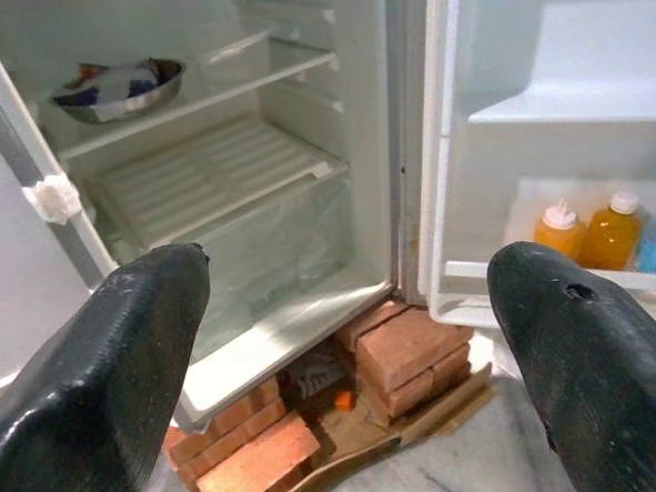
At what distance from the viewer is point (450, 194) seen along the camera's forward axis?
22.58 inches

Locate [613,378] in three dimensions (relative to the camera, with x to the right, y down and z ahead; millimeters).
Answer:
(40, 18, 64)

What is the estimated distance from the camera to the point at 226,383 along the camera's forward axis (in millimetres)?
720

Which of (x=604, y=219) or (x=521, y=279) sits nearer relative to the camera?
(x=521, y=279)

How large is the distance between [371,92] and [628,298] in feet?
1.956

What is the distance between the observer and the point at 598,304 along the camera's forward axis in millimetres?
70

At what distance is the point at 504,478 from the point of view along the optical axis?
0.809 meters

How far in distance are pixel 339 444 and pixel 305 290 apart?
0.997 feet

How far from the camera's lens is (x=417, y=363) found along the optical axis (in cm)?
80.2

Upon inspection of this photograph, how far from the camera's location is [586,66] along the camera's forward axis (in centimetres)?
50.6

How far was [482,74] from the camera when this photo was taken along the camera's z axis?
0.532m

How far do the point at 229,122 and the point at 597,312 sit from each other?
2.833 feet

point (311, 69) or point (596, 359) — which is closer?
point (596, 359)

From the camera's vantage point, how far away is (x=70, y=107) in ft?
1.630

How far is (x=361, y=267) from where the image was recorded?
870mm

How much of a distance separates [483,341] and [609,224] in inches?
19.09

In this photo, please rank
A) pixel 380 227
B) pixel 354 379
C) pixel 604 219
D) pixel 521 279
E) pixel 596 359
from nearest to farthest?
pixel 596 359 → pixel 521 279 → pixel 604 219 → pixel 380 227 → pixel 354 379

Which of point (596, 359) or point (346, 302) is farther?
point (346, 302)

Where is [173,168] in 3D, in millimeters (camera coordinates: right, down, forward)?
(-257, -129, 749)

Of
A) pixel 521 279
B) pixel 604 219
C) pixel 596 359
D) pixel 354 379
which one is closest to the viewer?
pixel 596 359

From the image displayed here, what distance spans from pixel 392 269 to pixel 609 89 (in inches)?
16.99

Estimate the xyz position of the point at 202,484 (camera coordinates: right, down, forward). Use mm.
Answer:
(-215, 409, 776)

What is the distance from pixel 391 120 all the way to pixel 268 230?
253 mm
